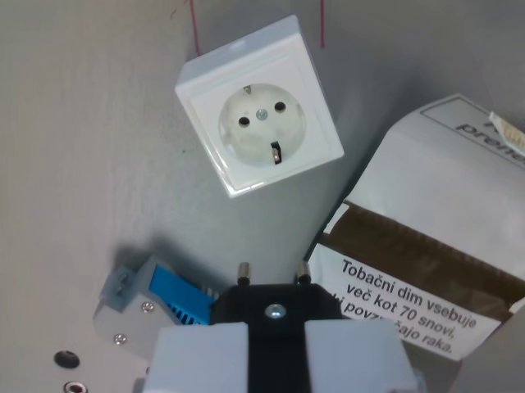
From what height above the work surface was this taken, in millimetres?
271mm

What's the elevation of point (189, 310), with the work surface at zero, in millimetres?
31mm

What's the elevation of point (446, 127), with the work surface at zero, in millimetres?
31mm

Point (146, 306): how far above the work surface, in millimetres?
41mm

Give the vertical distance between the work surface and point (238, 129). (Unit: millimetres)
36mm

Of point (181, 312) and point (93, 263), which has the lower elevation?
point (93, 263)

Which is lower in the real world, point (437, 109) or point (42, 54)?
point (42, 54)

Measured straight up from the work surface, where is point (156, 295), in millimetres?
35mm

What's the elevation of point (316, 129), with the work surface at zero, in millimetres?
52mm

